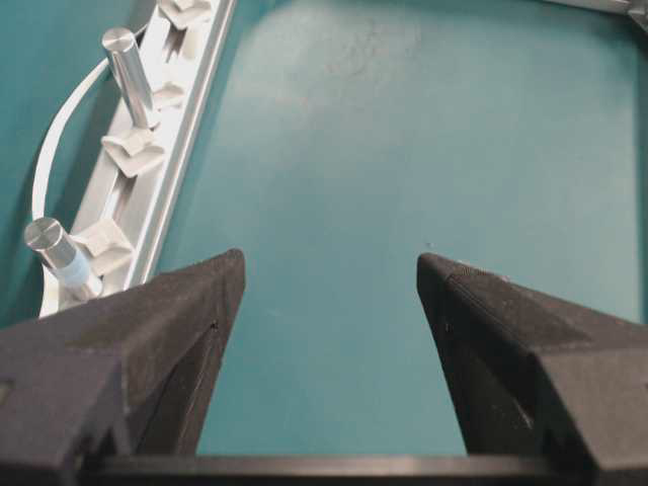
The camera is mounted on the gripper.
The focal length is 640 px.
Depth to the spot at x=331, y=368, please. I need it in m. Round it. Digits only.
0.27

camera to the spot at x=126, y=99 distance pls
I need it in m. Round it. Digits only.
0.26

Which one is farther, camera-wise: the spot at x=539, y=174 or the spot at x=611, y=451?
spot at x=539, y=174

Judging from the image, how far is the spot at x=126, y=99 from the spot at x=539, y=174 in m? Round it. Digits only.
0.19

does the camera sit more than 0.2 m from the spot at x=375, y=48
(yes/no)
yes

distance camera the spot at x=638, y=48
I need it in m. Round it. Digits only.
0.35

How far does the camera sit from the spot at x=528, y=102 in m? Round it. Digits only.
0.33

